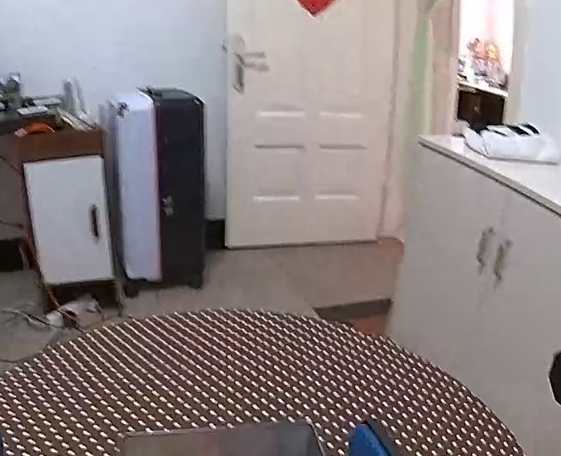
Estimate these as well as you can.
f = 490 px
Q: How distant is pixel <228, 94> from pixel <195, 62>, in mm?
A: roughly 212 millimeters
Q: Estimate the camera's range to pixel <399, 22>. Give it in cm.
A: roughly 225.6 centimeters
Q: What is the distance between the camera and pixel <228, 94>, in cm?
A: roughly 215.8 centimeters
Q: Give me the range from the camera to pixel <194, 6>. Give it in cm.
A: roughly 206.0 centimeters
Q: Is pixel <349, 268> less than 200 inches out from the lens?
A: yes
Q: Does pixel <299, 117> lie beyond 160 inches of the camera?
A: no
